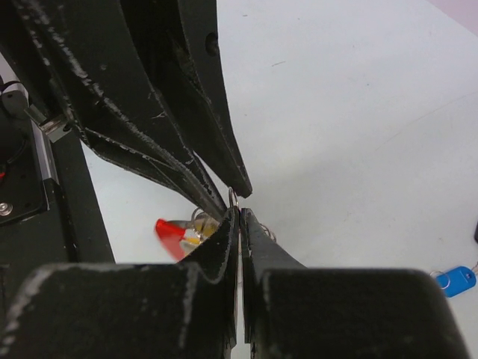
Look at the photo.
Query: left or right for the blue key
Result: Right.
Query: Is the gripper going to be short of the blue key even after moving 6 centimetres in the direction it points?
Result: No.
